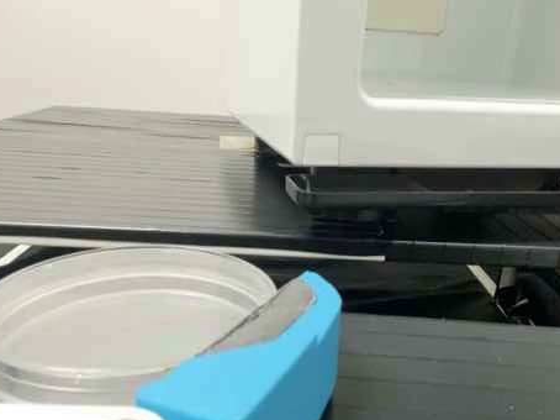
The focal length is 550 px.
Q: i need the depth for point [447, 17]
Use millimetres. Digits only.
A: 551
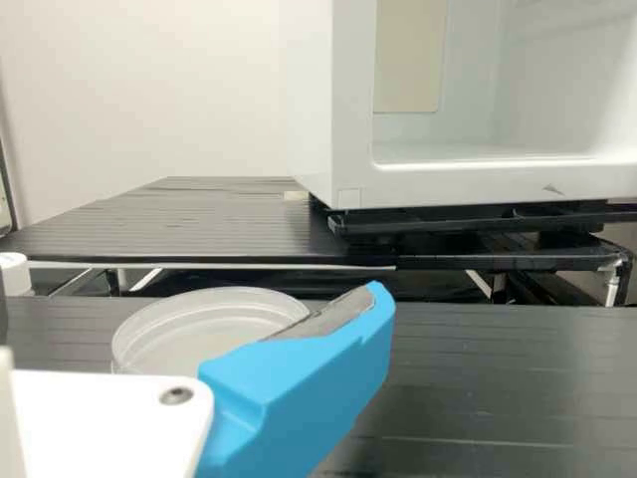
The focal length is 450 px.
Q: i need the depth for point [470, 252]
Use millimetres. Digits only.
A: 389
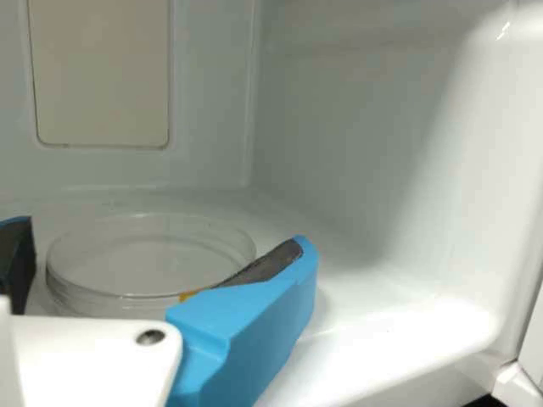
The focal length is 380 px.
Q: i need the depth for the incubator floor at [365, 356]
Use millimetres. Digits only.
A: 156
